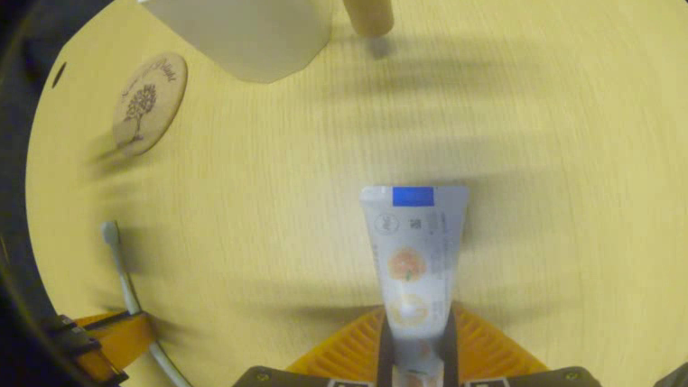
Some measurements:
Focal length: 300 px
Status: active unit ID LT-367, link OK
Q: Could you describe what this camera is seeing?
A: A gripper with orange and black fingers is at a white tube with a blue patch at its end, on a pale yellowish wood-grain surface. A round coaster with a dark tree design and a thin, light-coloured toothbrush lie to the left. A white container and part of an orange-brown object are at the top.
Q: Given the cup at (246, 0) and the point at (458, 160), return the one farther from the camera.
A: The point at (458, 160) is the more distant one.
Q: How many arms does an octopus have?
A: An octopus has eight arms.
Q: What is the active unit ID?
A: LT-367
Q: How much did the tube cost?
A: Can't tell from the photo.
